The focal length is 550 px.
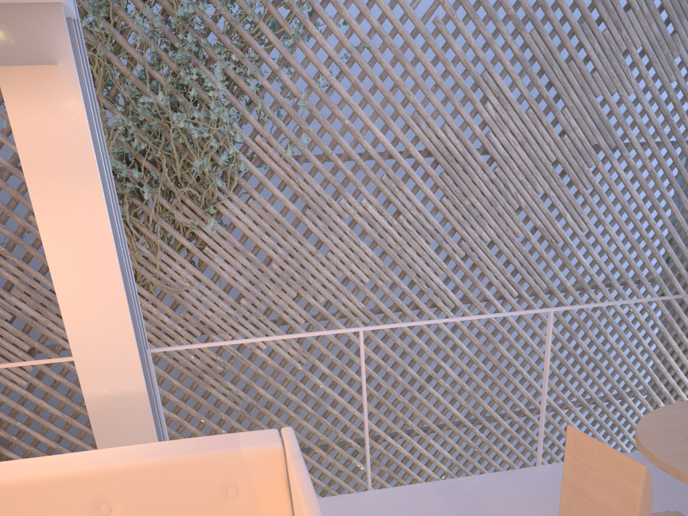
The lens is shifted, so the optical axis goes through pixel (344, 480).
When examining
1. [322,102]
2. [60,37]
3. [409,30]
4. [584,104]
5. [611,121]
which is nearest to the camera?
[60,37]

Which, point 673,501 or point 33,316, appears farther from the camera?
point 33,316

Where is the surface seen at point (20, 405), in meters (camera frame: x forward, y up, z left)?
(2.74, 0.37, 1.60)

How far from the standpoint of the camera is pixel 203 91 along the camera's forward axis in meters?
2.48

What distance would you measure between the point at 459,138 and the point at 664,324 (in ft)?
6.51

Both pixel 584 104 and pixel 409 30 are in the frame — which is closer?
pixel 584 104

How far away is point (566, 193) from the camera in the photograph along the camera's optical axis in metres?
3.17

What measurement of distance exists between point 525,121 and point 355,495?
252cm

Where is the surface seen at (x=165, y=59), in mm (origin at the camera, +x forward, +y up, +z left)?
(2396, 1824, 773)

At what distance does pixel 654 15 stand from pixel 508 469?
8.59 ft

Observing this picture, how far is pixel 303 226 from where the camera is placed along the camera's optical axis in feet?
13.2

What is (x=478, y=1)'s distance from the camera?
8.94 ft

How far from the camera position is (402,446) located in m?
3.53

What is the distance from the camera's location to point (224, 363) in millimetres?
2946

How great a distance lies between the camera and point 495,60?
2847 millimetres

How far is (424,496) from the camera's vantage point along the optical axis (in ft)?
5.35

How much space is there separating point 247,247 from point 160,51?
1646mm

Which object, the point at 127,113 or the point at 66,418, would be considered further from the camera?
the point at 66,418

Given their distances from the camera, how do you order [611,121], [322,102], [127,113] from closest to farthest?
[127,113], [322,102], [611,121]

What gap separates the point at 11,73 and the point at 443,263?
2.39m

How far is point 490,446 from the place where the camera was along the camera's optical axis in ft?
12.0

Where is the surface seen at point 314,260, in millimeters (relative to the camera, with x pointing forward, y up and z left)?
(2889, 1149, 156)

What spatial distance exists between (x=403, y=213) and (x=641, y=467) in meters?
2.60
